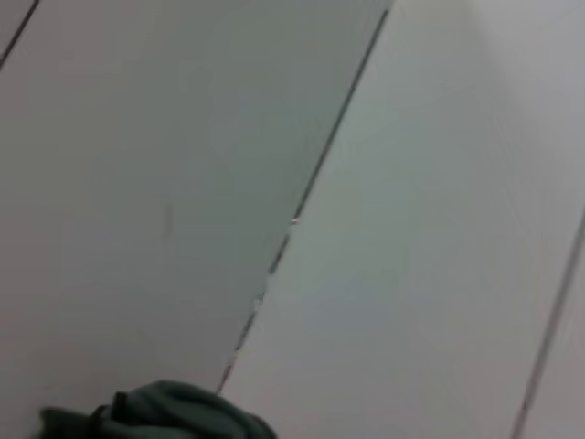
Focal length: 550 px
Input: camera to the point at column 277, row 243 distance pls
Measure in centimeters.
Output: I'd estimate 76.5 centimeters.
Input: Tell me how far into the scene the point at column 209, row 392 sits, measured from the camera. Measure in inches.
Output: 22.0 inches, roughly.
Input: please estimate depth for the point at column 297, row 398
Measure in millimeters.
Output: 640 millimeters or so.
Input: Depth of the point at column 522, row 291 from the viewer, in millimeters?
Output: Roughly 492 millimeters.
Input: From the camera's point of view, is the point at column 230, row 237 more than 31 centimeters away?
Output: yes
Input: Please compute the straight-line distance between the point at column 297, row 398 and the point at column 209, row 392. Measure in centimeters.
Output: It comes to 12.4 centimeters.
